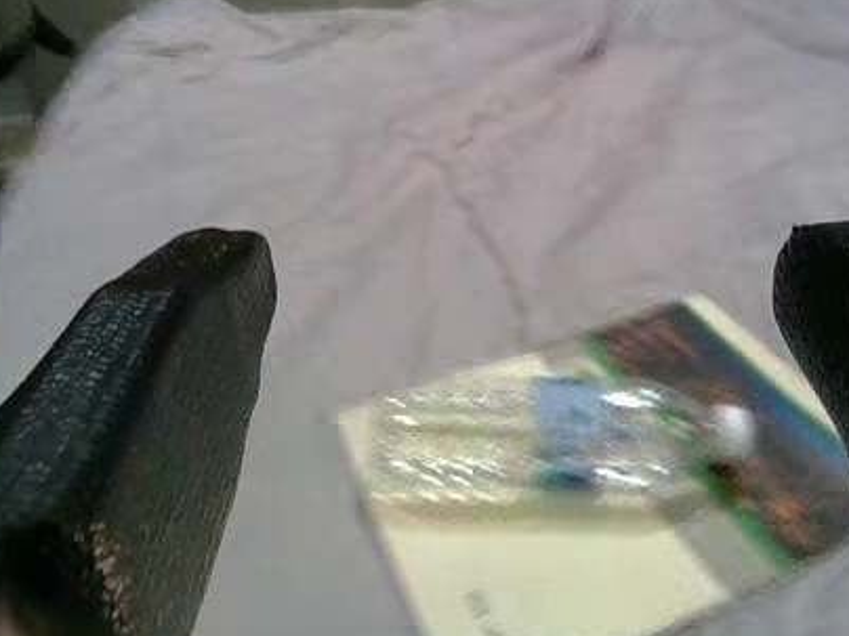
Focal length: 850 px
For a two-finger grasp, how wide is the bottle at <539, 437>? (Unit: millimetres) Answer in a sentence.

In reality, the bottle at <539, 437> is 67 millimetres wide.

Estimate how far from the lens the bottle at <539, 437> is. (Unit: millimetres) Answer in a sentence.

The camera sees the bottle at <539, 437> at a depth of 487 millimetres.

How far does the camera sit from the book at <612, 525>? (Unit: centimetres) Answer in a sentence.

The range from the camera to the book at <612, 525> is 45.6 centimetres.

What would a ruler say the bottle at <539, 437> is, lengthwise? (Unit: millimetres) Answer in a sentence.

The span of the bottle at <539, 437> along its longest direction is 218 millimetres.

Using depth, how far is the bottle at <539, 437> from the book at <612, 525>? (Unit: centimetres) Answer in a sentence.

The 3D distance between the bottle at <539, 437> and the book at <612, 525> comes to 6.2 centimetres.

